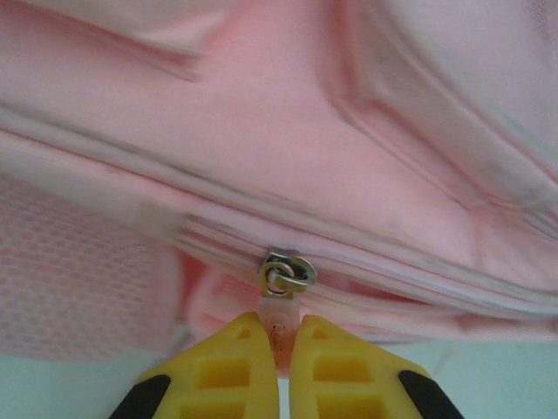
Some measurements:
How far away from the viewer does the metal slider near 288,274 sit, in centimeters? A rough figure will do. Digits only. 9
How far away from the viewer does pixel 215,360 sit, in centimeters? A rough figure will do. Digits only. 7
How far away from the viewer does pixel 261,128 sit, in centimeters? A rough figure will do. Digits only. 9
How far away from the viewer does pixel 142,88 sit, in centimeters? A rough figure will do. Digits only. 8
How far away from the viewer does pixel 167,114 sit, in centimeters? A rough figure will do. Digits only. 8
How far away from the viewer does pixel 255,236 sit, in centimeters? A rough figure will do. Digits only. 9
